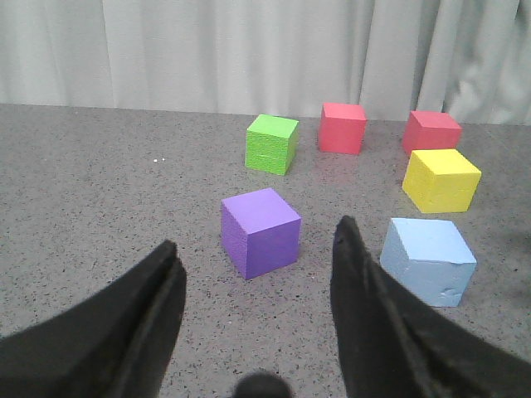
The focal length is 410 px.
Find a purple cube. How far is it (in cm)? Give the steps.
Pixel: (260, 225)
Edges: (248, 193), (275, 268)
Span in the image = √((275 - 248)² + (268 - 193)²) = 80 px
Physical span ≈ 8.1 cm
Depth = focal length × physical span / span in the image = 410 × 8.1 / 80 = 41.5 cm
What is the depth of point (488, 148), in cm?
69.3
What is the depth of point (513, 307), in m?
0.40
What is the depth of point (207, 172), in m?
0.57
